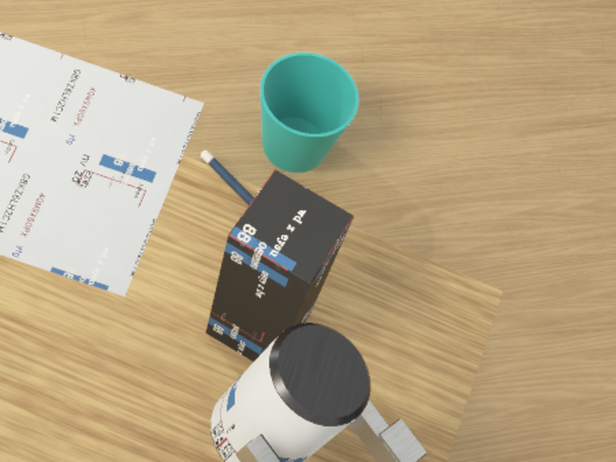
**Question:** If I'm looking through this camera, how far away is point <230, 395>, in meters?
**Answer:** Approx. 0.730 m.

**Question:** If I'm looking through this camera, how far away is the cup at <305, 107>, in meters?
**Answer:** Approx. 0.997 m.

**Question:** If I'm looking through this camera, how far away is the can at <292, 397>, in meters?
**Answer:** Approx. 0.665 m.

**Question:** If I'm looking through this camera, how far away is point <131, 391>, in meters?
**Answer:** Approx. 0.866 m.

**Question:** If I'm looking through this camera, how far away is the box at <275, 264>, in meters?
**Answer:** Approx. 0.733 m.

